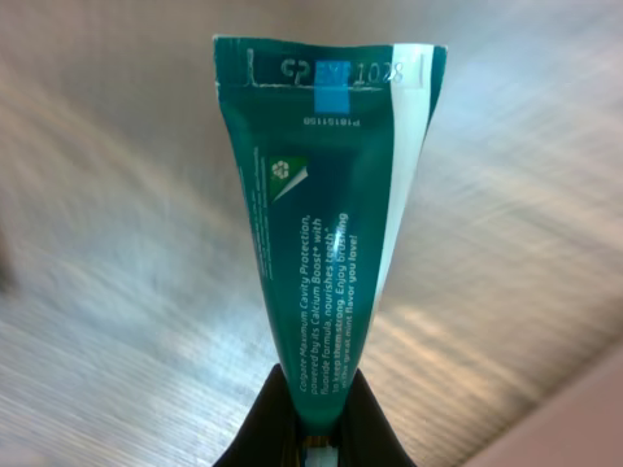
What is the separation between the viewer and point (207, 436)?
0.203 meters

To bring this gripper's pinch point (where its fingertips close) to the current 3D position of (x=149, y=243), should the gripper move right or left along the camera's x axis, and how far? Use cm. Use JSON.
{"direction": "left", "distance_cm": 6.6}

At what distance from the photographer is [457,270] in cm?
17.1

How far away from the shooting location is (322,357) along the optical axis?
69 millimetres

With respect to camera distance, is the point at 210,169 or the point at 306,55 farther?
the point at 210,169

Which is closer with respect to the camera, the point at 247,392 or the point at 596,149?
the point at 596,149

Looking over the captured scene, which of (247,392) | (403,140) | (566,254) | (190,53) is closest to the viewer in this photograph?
(403,140)

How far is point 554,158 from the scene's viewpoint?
155 mm

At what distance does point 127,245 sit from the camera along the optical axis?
0.558ft

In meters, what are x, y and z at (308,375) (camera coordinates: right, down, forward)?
(-0.001, 0.023, 0.069)

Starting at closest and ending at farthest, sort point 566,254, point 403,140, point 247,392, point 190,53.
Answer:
point 403,140 < point 190,53 < point 566,254 < point 247,392

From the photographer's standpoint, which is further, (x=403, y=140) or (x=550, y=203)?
(x=550, y=203)

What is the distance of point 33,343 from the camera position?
186 millimetres

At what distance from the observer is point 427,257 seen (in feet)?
0.555

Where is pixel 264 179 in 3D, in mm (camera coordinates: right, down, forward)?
(-7, -8, 66)

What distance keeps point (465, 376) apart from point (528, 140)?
0.347 feet

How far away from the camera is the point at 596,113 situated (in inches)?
5.87

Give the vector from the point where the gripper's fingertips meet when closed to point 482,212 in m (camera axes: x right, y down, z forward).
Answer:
(0.065, -0.042, 0.067)

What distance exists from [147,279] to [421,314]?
0.115m

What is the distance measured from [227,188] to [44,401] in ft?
0.450

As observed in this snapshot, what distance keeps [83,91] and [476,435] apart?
223 millimetres

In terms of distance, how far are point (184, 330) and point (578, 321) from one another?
0.170 meters

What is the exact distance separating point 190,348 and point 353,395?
0.418 feet

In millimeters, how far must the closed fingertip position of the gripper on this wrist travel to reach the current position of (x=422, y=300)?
92

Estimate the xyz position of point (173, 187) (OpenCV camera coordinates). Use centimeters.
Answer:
(-5.2, -1.7, 16.2)

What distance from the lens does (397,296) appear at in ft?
0.575

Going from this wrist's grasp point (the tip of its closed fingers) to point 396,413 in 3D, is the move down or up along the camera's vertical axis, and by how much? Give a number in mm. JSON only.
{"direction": "down", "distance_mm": 50}
